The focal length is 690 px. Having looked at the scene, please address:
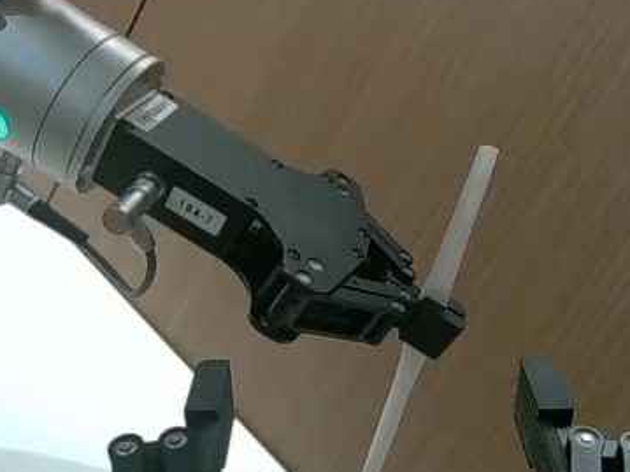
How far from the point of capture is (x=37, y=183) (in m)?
0.752

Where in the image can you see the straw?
(465, 216)

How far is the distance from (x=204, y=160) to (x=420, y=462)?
348mm

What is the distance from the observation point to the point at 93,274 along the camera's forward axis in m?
0.687

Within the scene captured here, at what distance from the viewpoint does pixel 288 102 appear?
1.912ft

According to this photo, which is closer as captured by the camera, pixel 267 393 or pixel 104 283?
pixel 267 393

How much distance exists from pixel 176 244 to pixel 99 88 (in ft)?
1.412

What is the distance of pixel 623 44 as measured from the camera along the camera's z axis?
43.6 cm

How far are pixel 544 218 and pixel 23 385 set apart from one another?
38.3 cm

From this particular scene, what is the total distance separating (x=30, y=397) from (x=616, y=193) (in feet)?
1.378

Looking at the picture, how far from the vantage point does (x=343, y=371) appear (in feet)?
1.787

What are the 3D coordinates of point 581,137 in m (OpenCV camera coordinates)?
(0.176, -0.065, 0.450)

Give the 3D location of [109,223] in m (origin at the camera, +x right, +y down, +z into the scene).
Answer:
(-0.065, -0.004, 0.219)

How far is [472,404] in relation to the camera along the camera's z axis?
48.6 centimetres

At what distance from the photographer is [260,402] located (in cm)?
58.7

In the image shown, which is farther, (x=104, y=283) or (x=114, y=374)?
(x=104, y=283)

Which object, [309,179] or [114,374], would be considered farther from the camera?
[114,374]

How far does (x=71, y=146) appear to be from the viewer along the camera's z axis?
9.01 inches
